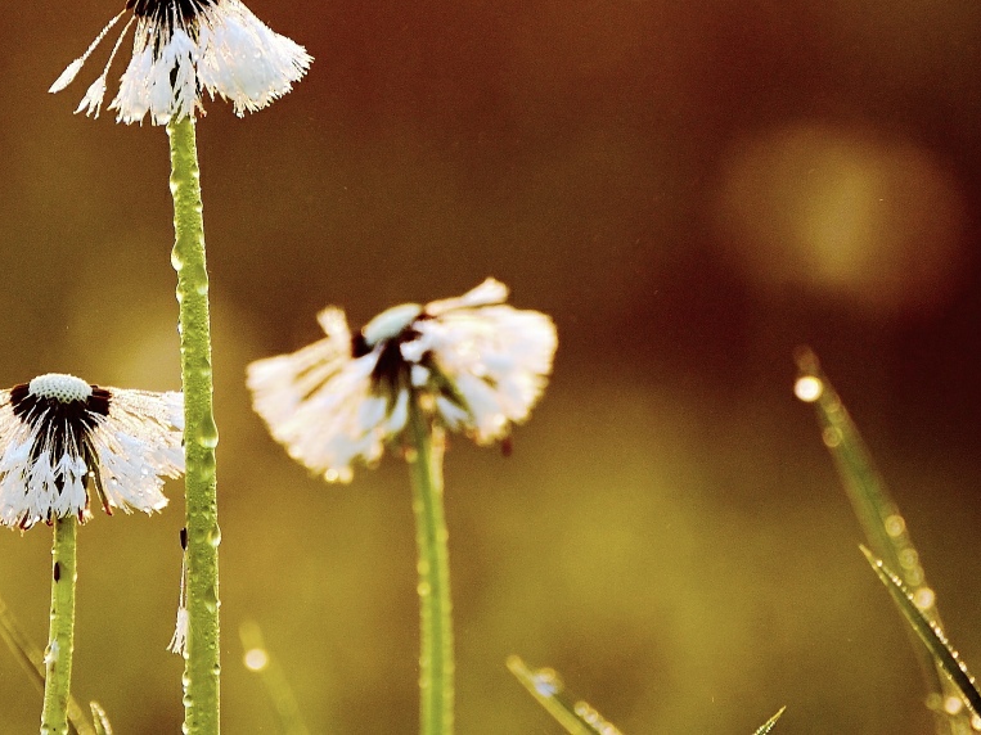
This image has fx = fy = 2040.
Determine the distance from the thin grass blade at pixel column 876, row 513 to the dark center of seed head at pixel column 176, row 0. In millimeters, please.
110 millimeters or so.

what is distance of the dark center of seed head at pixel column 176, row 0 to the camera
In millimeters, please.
Roughly 251 millimeters from the viewpoint.

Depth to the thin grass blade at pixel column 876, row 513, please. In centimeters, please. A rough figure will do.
I'd estimate 26 centimeters.

